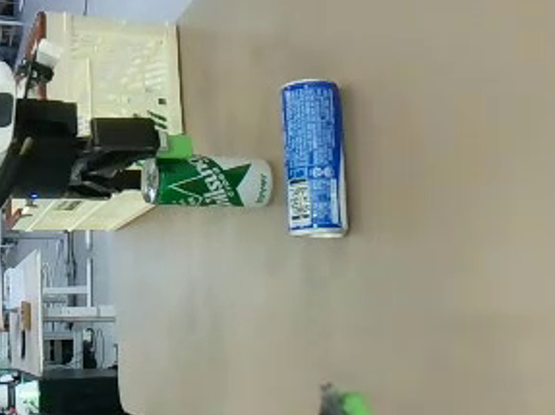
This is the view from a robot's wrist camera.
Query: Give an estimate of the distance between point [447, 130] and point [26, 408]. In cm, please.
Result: Approximately 274.5 cm.
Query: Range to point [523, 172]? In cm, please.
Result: Somewhere near 44.6 cm.
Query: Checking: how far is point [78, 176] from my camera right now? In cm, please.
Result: 60.5 cm or so.
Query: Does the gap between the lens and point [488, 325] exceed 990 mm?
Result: No
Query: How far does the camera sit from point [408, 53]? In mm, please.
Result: 569 mm or so.
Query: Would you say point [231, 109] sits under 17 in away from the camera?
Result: No
